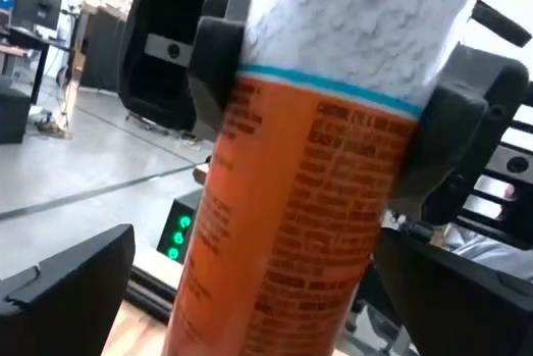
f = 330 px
Compute the x-y correction (end-effector frame, no approach) needed to point the gripper at the orange label at (296, 194). (in cm)
right 0.3 and up 3.1
